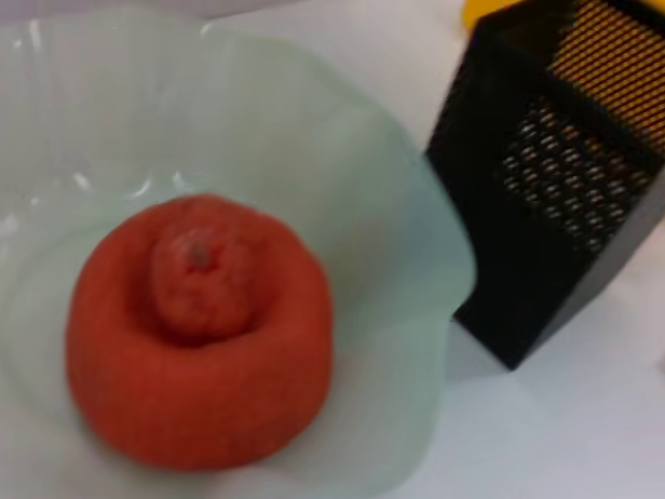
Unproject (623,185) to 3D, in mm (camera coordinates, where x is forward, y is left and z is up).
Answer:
(190, -83, 18)

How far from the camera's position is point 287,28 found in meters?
0.387

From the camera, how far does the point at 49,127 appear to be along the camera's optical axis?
0.264 m

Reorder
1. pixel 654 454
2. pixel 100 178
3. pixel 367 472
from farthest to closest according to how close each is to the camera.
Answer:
1. pixel 100 178
2. pixel 654 454
3. pixel 367 472

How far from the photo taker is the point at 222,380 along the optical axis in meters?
0.181

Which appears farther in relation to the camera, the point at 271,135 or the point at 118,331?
the point at 271,135

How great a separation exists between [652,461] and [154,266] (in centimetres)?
19.2

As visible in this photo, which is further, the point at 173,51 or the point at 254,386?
the point at 173,51

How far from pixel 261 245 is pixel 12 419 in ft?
0.325

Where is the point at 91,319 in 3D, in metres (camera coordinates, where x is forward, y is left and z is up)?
(0.190, 0.070, -0.020)

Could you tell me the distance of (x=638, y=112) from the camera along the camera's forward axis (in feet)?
0.820

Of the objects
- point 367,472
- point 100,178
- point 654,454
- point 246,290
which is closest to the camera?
point 367,472

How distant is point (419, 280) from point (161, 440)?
9.5cm

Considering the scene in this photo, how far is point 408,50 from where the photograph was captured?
396 mm

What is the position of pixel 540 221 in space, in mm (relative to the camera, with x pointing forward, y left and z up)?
(216, -68, 9)

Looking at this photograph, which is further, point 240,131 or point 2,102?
point 240,131

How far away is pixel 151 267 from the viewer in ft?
0.640

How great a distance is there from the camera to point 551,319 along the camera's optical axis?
23.2 centimetres

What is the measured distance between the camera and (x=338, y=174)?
0.874 feet

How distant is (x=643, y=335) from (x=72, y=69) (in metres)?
0.259

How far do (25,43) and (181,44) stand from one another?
2.30 inches

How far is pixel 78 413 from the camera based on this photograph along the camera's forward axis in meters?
0.217
